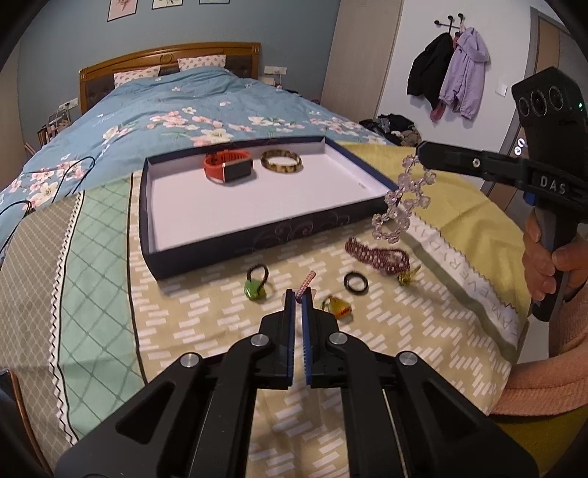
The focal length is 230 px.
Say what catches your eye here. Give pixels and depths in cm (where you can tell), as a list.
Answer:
- pink-and-white strip [307,281]
- clear bead bracelet [402,200]
- tray [235,246]: 18.0 cm

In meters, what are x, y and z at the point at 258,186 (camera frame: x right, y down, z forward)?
(-0.047, -0.062, 0.272)

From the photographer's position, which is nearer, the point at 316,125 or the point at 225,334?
the point at 225,334

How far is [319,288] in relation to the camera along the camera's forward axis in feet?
0.595

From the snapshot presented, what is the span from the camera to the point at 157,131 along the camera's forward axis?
47.8 centimetres

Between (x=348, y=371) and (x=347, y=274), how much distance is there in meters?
0.133

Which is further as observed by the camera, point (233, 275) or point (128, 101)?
point (128, 101)

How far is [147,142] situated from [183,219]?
39.7 centimetres

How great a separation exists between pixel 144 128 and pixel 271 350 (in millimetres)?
694

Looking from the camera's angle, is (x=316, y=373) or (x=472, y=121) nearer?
(x=316, y=373)

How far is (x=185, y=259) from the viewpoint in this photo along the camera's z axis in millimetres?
159

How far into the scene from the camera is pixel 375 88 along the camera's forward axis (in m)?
1.705

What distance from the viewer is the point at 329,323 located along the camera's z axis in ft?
0.303

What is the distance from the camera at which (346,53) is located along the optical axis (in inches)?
70.66

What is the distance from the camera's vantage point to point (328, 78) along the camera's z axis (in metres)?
2.163

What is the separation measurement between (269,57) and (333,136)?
1888 millimetres

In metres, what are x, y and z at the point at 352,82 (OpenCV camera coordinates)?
(0.579, -1.602, 1.897)

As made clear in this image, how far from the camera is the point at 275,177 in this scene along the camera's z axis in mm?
293
